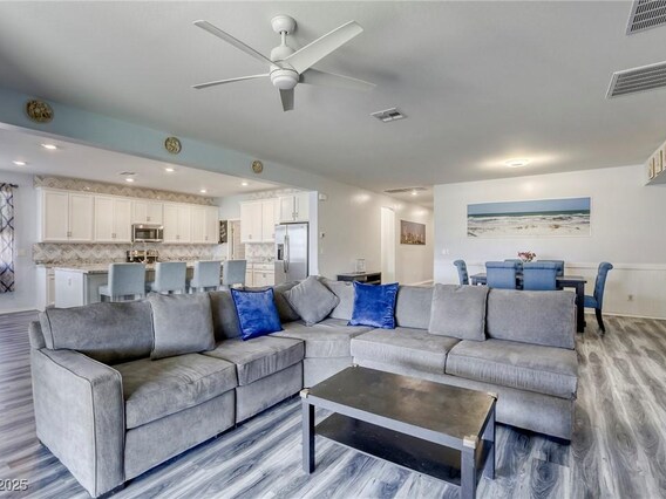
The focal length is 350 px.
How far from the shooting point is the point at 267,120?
3.78m

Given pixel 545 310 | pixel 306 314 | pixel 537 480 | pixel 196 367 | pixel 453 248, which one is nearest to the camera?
pixel 537 480

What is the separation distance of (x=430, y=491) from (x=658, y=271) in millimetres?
6357

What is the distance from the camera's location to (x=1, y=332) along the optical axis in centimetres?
511

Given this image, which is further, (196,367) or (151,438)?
(196,367)

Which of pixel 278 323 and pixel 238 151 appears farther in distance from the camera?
pixel 238 151

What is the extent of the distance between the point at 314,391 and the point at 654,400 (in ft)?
9.18

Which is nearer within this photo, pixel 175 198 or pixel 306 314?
pixel 306 314

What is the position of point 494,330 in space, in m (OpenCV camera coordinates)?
(1.33, 0.67, 2.84)

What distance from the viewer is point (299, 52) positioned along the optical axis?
78.9 inches

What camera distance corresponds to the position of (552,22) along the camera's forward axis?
2136 millimetres

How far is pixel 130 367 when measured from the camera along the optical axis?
221cm

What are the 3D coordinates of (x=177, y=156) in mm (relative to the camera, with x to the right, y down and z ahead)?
(-1946, -1169, 4360)

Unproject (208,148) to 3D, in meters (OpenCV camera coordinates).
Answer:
(-1.68, -1.37, 4.68)

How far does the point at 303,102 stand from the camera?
10.9ft

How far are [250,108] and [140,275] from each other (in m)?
2.93

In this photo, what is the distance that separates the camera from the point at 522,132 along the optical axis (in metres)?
4.16

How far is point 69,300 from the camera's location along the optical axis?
18.0 feet

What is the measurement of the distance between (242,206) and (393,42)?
22.0 ft

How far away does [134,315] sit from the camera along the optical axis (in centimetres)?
243

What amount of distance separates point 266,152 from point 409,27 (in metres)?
3.24

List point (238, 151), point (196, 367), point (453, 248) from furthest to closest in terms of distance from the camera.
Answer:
1. point (453, 248)
2. point (238, 151)
3. point (196, 367)

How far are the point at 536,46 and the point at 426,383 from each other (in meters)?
2.39
